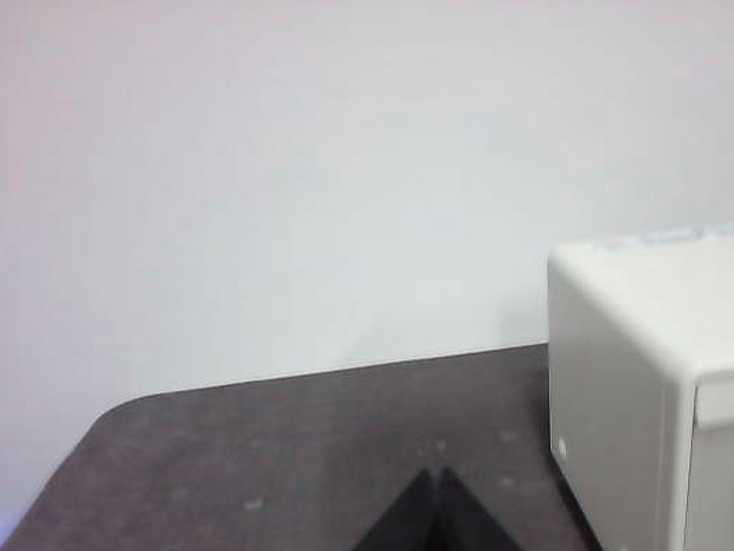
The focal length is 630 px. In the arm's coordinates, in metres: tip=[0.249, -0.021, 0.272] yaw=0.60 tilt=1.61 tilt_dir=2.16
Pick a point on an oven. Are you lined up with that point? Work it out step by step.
Oven: pixel (719, 419)
Spot straight below the gripper: below the picture
Offset right in the picture ~ 0.116 m
Offset up in the picture ~ 0.146 m
Picture right, in the arm's axes = (cos(yaw), sin(yaw)) = (cos(0.60), sin(0.60)) = (0.825, 0.565)
Picture up, in the arm's axes = (-sin(yaw), cos(yaw)) = (-0.565, 0.825)
Move = offset right * picture right + offset up * picture up = 0.116 * (0.825, 0.565) + 0.146 * (-0.565, 0.825) = (0.013, 0.186) m
Target = tip + move = (0.249, -0.021) + (0.013, 0.186) = (0.262, 0.165) m
Length of the move = sqrt(0.013**2 + 0.186**2) = 0.186 m
Lined up (within 0.02 m)? 0.186 >= 0.02, so no
